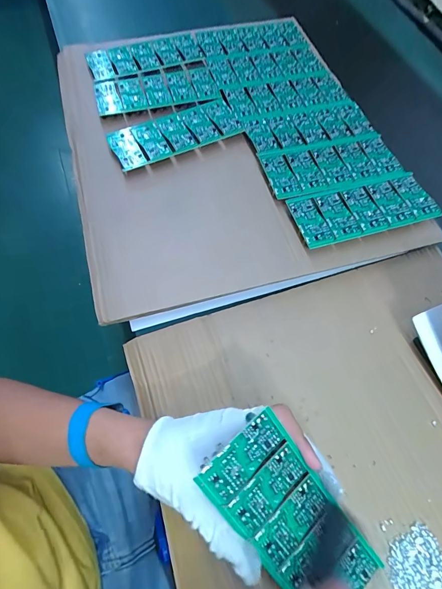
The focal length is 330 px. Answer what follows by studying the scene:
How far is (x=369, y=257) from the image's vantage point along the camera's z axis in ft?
1.331

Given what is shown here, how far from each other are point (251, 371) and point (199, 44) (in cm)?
55.2

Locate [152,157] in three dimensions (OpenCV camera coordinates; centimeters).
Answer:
(-9.0, -18.2, 43.9)

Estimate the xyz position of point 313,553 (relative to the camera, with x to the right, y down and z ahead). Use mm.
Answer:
(73, 204, 264)

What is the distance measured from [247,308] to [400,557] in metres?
0.261

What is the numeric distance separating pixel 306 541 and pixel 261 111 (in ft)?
1.683

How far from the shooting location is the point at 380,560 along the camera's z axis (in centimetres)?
28.3

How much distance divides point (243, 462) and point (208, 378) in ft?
0.383

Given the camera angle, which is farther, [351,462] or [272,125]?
[272,125]

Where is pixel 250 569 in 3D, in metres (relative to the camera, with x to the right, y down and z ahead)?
(0.021, 0.194, 0.236)

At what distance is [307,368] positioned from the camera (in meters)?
0.351

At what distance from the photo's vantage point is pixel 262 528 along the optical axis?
250mm

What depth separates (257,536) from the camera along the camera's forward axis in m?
0.248

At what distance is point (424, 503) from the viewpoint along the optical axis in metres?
0.309

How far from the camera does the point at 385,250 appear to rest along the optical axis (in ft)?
1.327

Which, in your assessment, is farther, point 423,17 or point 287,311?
point 423,17

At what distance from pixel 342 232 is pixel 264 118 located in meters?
0.215

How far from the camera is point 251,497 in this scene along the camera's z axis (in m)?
0.246

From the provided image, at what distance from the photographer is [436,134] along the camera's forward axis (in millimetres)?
563

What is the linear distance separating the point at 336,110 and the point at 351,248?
0.760 ft

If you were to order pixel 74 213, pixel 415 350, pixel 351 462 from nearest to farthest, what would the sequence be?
pixel 351 462, pixel 415 350, pixel 74 213

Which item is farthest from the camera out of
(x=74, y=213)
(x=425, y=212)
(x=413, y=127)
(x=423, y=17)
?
(x=74, y=213)
